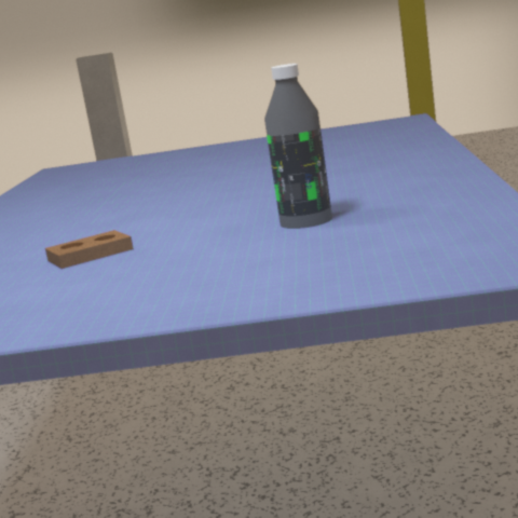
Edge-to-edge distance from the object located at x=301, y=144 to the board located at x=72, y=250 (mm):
174
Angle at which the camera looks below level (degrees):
15
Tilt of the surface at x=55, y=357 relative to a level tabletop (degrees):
90
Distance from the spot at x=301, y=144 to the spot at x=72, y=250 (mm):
286
